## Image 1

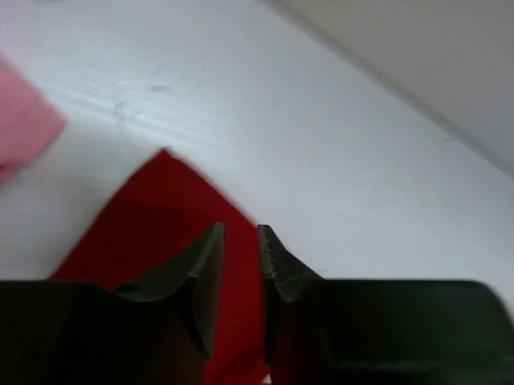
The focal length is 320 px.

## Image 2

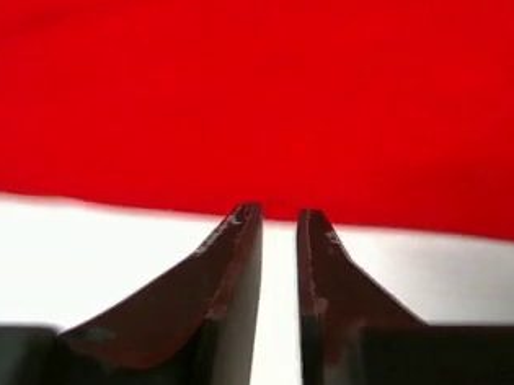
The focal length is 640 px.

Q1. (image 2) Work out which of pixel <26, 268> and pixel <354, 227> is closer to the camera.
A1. Should be pixel <354, 227>.

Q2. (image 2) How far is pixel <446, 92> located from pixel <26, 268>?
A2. My estimate is 24.5 centimetres.

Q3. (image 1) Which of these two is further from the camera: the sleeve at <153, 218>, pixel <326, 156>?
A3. That's pixel <326, 156>.

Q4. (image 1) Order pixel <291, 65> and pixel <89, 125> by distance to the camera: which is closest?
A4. pixel <89, 125>

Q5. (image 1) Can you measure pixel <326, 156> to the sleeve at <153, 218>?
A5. Somewhere around 13.3 centimetres.

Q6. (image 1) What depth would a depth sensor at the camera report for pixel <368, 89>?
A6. Pixel <368, 89> sits about 24.3 centimetres away.

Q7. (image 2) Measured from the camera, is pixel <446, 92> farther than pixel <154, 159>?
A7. Nope.

